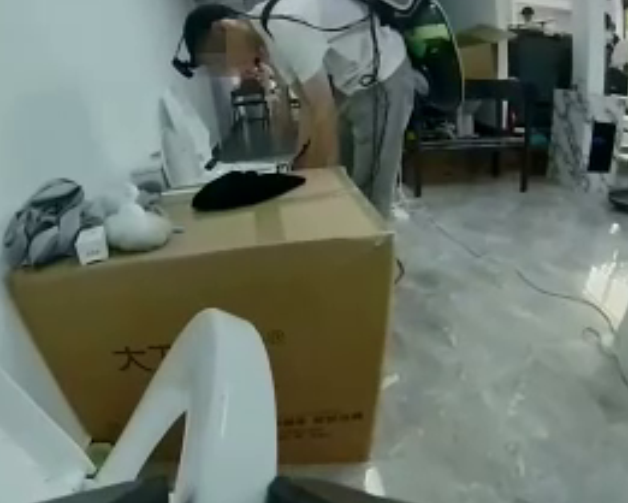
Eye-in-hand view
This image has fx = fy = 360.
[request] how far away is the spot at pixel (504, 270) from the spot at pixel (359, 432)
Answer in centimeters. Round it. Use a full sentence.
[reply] The 3D distance between the spot at pixel (359, 432) and the spot at pixel (504, 270) comes to 143 cm.
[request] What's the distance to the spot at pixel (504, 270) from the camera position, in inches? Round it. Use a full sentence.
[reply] The spot at pixel (504, 270) lies at roughly 77 in from the camera.
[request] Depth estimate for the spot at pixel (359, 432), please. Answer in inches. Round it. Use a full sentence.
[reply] The camera sees the spot at pixel (359, 432) at a depth of 36 in.
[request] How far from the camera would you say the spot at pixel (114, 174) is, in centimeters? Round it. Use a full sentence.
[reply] The range from the camera to the spot at pixel (114, 174) is 133 cm.
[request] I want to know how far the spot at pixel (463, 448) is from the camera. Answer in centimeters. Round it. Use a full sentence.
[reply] The spot at pixel (463, 448) is at a depth of 100 cm.
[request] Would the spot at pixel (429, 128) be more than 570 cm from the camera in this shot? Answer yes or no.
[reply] No
